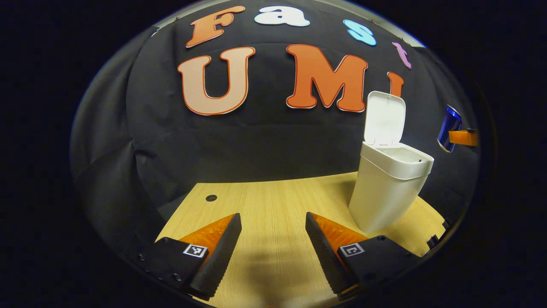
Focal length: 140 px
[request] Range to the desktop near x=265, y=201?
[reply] 40.1 centimetres
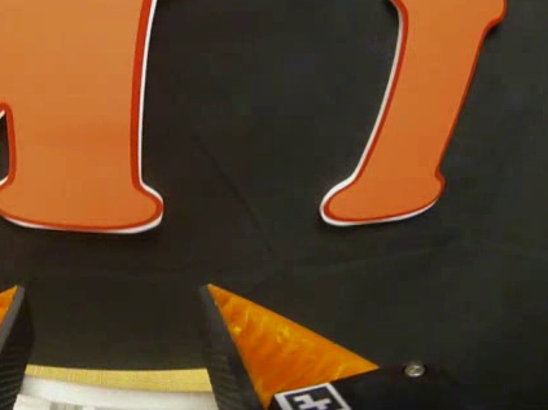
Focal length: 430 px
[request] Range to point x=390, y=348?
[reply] 65.5 centimetres
